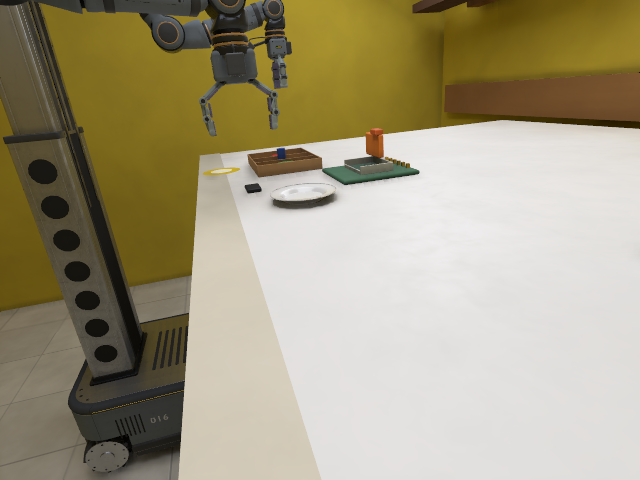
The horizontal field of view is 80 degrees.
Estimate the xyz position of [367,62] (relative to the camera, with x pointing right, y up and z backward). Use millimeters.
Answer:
(273, 1021, -2188)

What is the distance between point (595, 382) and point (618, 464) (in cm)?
5.9

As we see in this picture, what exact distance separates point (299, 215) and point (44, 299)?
217.8cm

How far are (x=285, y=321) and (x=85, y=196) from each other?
88.6 cm

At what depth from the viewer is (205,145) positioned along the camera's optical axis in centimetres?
209.4

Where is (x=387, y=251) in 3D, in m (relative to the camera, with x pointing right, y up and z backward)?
(0.079, -0.013, -0.444)

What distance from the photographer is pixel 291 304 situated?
13.79 inches

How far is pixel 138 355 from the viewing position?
118.7 cm

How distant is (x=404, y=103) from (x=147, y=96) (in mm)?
1454

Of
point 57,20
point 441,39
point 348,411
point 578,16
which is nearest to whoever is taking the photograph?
point 348,411

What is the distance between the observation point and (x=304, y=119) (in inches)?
86.45

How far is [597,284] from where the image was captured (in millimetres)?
339

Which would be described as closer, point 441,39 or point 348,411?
point 348,411

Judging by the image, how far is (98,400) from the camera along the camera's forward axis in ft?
3.39

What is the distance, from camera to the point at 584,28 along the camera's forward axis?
4.642 ft

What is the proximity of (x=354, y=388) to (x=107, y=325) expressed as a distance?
40.25 inches

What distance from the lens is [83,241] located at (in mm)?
965

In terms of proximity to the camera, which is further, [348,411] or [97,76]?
[97,76]

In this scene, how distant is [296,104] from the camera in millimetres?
2156

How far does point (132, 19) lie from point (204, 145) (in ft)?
2.15

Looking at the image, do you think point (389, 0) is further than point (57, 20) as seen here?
Yes

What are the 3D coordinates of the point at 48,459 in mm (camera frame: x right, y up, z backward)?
(-832, -672, -1165)

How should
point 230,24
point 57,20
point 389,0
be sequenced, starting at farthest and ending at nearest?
point 389,0, point 57,20, point 230,24
